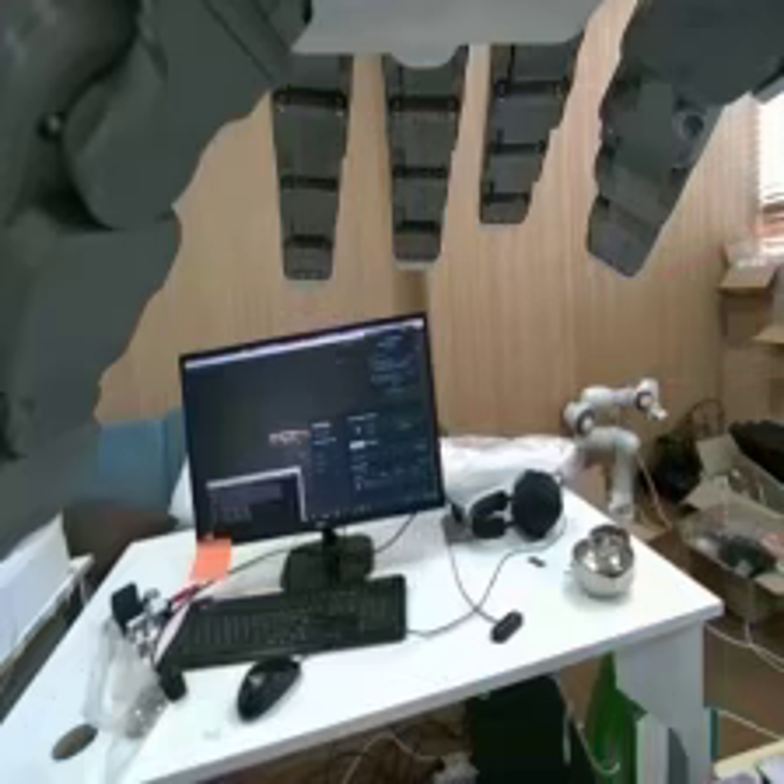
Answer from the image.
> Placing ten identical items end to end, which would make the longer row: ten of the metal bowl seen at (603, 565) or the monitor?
the monitor
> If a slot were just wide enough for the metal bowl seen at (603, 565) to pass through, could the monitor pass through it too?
no
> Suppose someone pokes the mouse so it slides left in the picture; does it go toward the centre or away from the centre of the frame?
away from the centre
